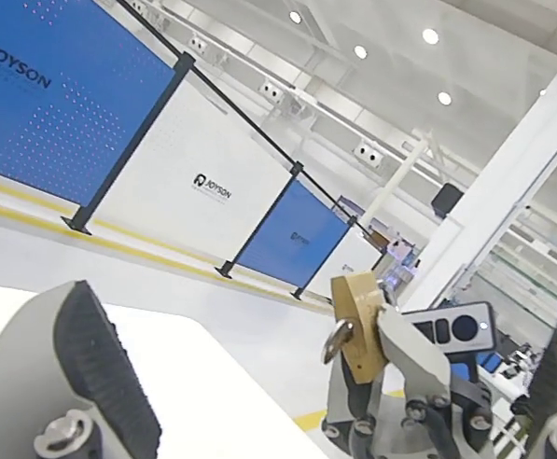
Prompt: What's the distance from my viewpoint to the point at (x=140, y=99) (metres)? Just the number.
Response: 2.596

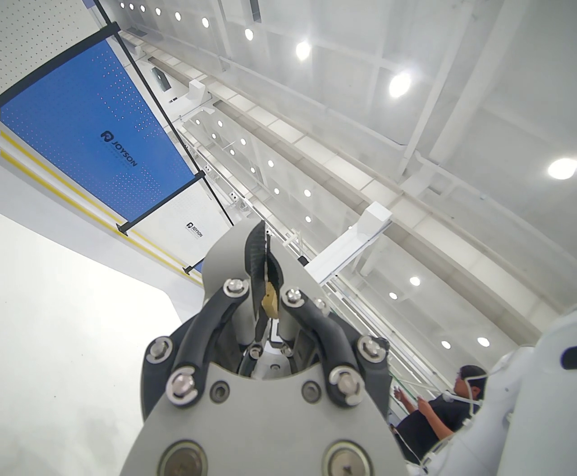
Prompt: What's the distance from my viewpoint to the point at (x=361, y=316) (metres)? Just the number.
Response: 7.155

